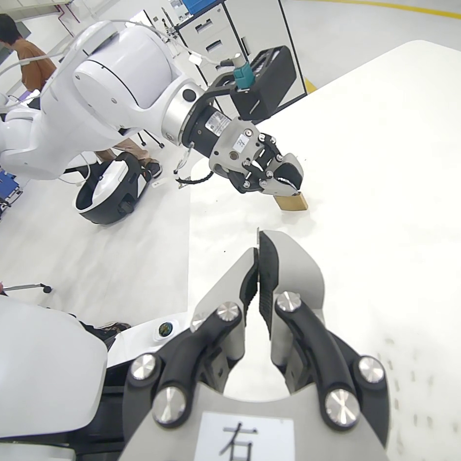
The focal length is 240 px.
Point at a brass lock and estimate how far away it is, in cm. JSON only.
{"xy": [293, 203], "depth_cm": 34.2}
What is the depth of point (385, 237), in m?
0.265
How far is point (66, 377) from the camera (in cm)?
33.3
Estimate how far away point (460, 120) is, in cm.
30.8
